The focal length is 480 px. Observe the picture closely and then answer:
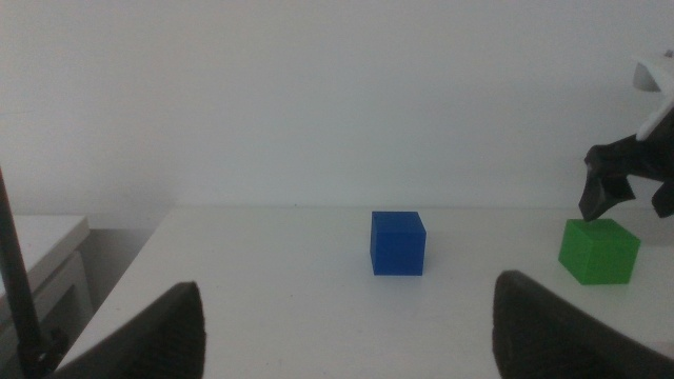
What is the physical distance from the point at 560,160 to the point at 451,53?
0.21 metres

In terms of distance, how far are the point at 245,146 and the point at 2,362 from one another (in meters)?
0.35

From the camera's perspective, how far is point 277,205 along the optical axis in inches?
26.11

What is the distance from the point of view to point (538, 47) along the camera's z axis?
1.902 feet

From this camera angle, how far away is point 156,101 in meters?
0.61

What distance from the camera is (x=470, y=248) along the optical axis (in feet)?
1.83

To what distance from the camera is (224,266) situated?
52.1 centimetres

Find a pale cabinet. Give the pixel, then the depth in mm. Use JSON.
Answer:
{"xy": [43, 262], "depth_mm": 552}

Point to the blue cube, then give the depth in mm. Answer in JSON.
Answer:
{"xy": [397, 242], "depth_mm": 483}

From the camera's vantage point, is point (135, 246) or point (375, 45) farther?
point (135, 246)

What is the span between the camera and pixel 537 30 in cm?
57.2

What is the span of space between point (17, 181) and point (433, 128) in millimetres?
564

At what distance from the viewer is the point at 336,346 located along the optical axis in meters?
0.40

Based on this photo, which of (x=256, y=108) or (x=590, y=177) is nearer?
(x=590, y=177)

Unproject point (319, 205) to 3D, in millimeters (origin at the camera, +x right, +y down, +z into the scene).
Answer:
(-31, 19, 662)

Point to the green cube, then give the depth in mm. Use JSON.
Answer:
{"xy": [598, 251], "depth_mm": 468}

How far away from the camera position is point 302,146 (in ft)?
2.06

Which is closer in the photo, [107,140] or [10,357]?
[10,357]

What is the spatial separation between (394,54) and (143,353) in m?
0.54

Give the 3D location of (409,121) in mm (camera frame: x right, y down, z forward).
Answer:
(87, -91, 615)
